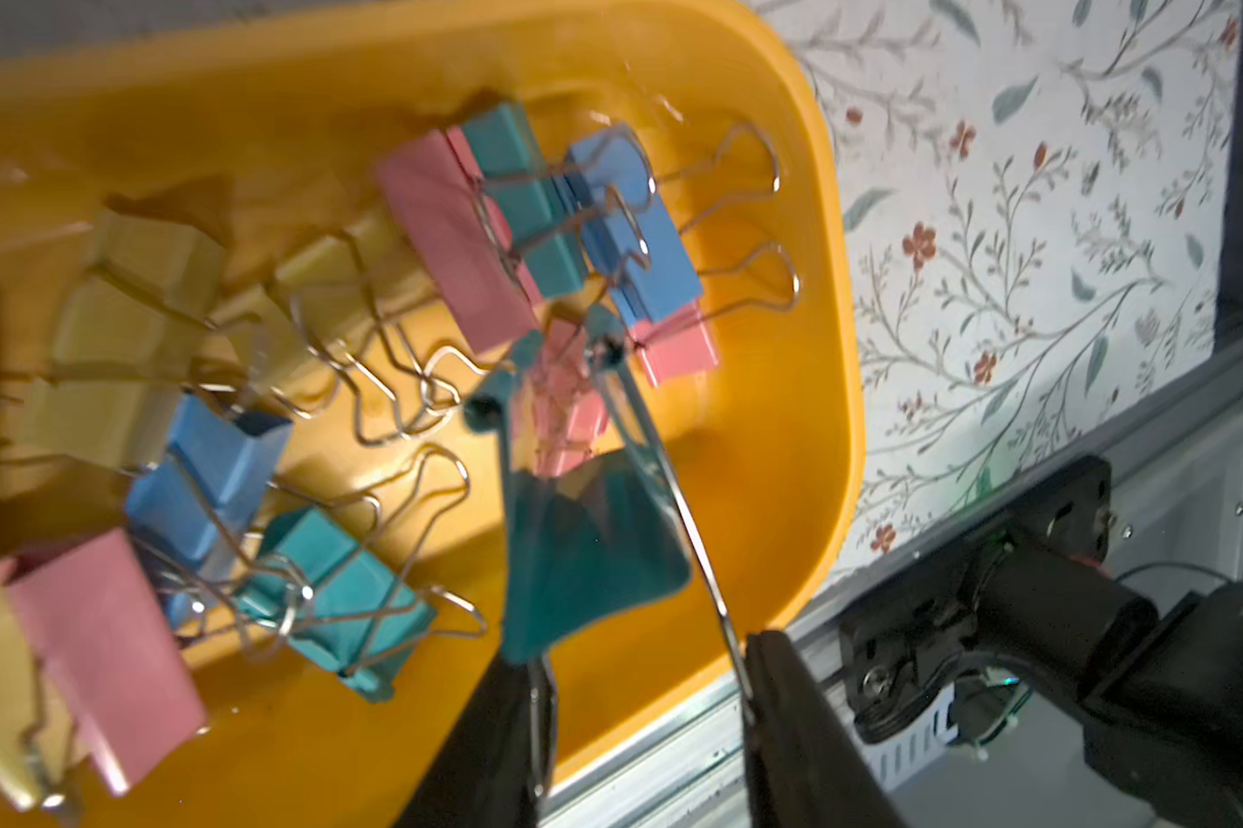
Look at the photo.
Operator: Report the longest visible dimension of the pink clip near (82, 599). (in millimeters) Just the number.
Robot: 49
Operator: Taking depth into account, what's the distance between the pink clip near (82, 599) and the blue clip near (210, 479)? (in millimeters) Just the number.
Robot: 30
